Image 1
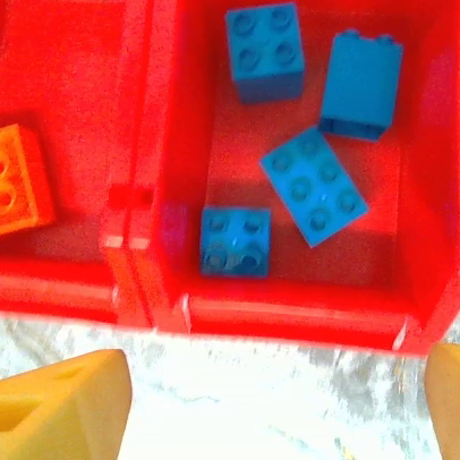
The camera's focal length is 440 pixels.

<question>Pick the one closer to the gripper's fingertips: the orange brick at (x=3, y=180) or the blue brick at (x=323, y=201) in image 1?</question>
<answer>the blue brick</answer>
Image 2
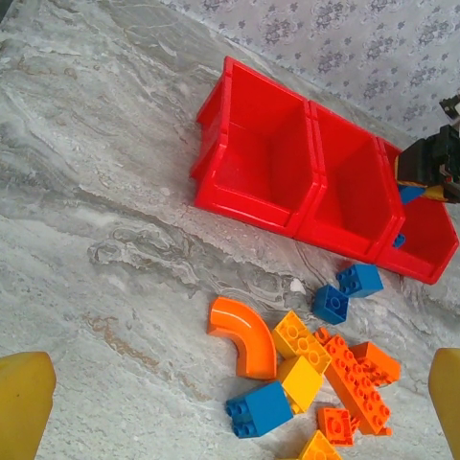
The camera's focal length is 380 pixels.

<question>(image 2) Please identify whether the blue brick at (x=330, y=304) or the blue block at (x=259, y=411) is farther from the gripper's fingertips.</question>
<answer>the blue brick</answer>
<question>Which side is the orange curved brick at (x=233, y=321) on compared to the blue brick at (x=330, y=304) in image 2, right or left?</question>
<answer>left</answer>
